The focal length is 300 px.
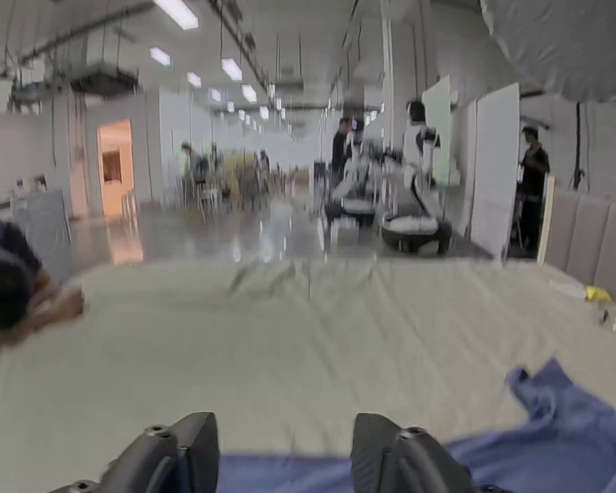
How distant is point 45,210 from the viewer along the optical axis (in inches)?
69.97

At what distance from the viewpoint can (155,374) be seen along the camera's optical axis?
1.410 feet

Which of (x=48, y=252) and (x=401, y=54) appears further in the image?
(x=401, y=54)

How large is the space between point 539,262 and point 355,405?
1.241m

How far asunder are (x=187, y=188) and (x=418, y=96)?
17.543 feet

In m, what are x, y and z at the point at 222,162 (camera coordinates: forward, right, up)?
(6.149, -1.815, 1.840)

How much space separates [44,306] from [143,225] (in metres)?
4.912

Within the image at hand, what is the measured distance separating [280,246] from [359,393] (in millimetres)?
3059

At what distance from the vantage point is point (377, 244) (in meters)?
3.314

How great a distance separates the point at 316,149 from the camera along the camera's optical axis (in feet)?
23.199

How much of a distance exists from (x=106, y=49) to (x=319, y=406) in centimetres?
793.1

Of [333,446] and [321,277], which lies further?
[321,277]

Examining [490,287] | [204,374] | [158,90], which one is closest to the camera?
[204,374]

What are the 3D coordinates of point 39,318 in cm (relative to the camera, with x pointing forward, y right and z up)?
(55.1, -69.9, -16.4)

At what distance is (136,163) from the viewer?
6137 mm

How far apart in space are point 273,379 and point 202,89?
25.066 feet

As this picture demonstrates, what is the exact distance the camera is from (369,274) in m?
0.942

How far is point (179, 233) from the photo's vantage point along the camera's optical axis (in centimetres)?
418.8

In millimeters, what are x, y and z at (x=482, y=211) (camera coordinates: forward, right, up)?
(3129, 2024, 456)

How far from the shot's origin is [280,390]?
413 mm

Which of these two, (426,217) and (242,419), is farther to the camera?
(426,217)

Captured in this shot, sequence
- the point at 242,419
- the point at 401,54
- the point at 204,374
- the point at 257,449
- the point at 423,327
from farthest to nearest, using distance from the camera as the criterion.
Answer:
the point at 401,54
the point at 423,327
the point at 204,374
the point at 242,419
the point at 257,449

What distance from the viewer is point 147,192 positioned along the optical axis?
632.3 cm
